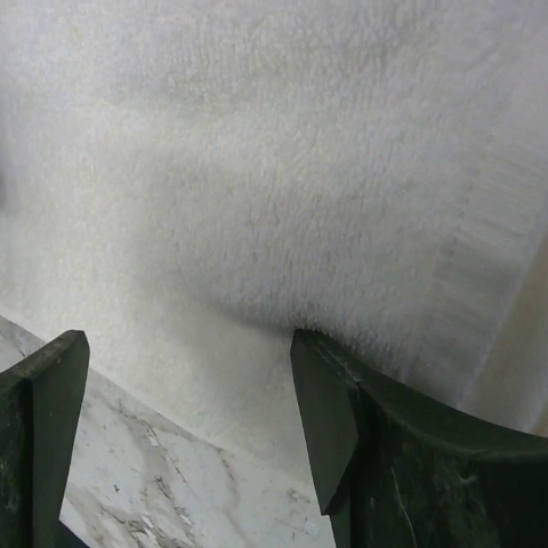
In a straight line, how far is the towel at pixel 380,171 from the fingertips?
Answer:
I estimate 2.8 inches.
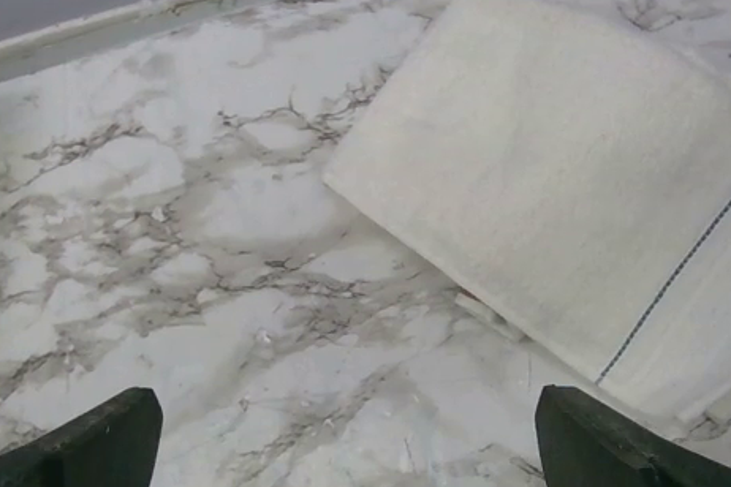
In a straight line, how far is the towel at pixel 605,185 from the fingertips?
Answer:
I estimate 10.1 inches.
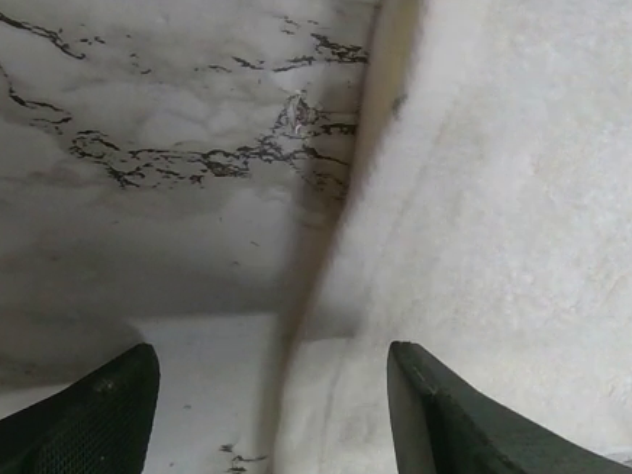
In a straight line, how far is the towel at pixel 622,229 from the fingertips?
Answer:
I estimate 4.3 inches.
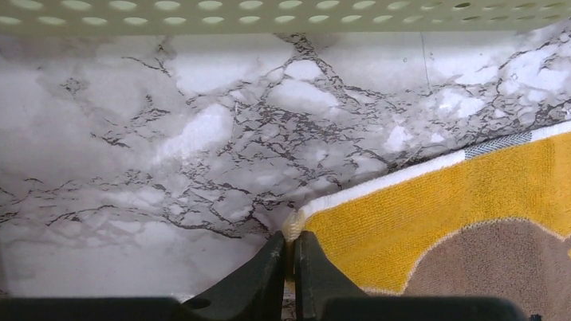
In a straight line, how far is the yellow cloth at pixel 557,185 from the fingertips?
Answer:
I estimate 6.6 inches.
